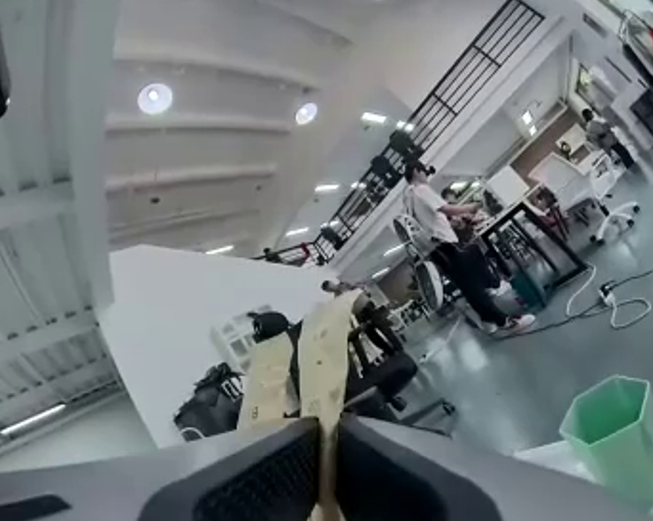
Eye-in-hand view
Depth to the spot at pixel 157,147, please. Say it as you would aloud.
five hundred forty-three centimetres
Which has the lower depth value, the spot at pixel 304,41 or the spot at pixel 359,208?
the spot at pixel 304,41
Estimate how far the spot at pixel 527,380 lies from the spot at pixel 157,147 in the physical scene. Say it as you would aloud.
six hundred ninety-one centimetres
